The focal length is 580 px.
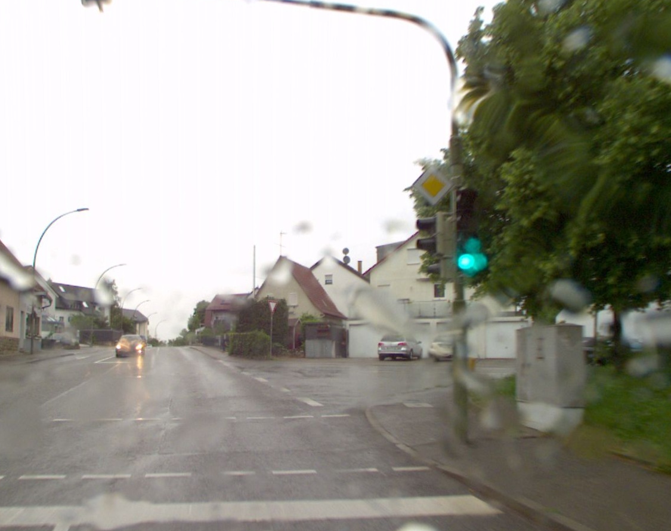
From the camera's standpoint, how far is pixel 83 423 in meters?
9.14

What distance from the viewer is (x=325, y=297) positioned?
6777 cm

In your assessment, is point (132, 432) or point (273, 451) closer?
point (273, 451)

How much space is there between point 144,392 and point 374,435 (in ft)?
25.1

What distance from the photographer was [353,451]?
7239 millimetres

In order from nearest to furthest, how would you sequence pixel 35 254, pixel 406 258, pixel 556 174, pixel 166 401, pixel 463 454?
pixel 463 454 < pixel 556 174 < pixel 166 401 < pixel 35 254 < pixel 406 258

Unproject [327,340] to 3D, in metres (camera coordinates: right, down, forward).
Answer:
(-0.76, 4.60, 36.09)

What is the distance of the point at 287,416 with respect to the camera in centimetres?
1038

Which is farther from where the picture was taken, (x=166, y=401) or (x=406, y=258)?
(x=406, y=258)

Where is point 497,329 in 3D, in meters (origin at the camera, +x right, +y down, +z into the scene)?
(9.34, 3.98, 37.35)

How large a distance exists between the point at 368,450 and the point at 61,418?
5.77 m

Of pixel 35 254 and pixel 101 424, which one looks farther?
pixel 35 254

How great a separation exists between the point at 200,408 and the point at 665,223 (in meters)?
8.78

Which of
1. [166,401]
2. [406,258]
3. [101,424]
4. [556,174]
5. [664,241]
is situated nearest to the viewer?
[101,424]

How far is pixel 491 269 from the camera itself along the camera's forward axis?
43.5 ft

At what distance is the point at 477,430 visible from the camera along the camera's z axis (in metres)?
8.67

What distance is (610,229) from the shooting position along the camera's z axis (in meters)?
10.7

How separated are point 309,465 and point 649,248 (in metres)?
7.24

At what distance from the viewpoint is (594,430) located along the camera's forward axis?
7.96 m

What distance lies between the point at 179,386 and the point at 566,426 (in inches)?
414

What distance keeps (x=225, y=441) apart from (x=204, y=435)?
62cm

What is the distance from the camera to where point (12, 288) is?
113 ft

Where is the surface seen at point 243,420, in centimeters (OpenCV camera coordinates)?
(-165, 266, 978)
